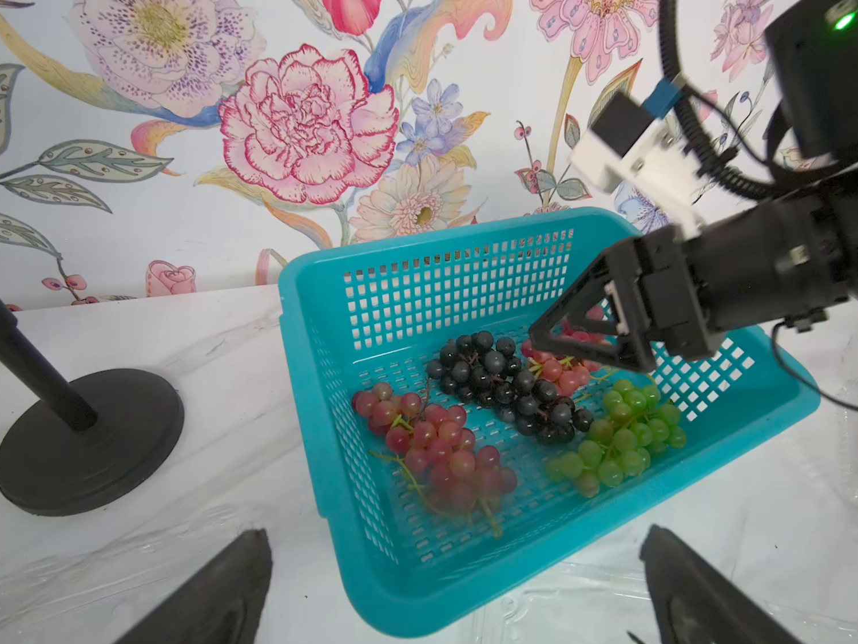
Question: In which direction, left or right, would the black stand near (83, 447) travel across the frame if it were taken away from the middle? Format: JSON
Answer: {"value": "left"}

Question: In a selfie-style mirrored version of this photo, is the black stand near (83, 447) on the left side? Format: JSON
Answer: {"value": "no"}

